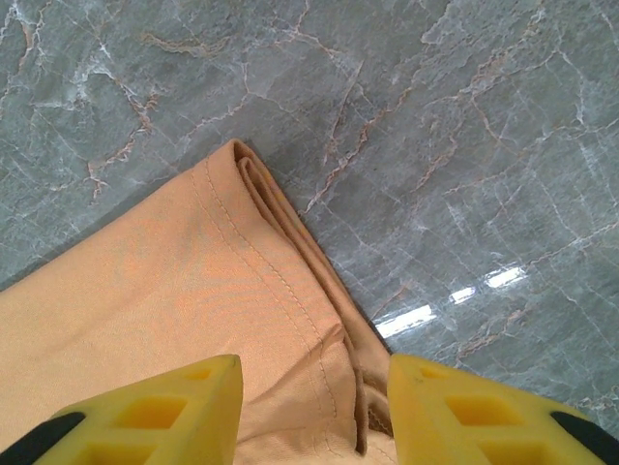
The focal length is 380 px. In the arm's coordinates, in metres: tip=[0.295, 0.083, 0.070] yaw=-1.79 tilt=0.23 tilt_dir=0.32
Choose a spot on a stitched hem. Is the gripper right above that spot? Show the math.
Stitched hem: at (260, 249)
Where the gripper would land: (331, 286)
Offset right in the image ≈ -0.026 m
Offset up in the image ≈ 0.016 m
Image right, in the arm's axes = (cos(yaw), sin(yaw)) = (cos(-1.79), sin(-1.79)) = (-0.217, -0.976)
Image up, in the arm's axes = (-sin(yaw), cos(yaw)) = (0.976, -0.217)
Move = offset right × image right + offset up × image up = -0.026 × (-0.217, -0.976) + 0.016 × (0.976, -0.217) = (0.021, 0.022) m
Goal = tip + move = (0.295, 0.083) + (0.021, 0.022) = (0.316, 0.105) m
Length of the move = √(0.021² + 0.022²) = 0.030 m
Lined up (within 0.02 m)? 0.030 ≥ 0.02, so no
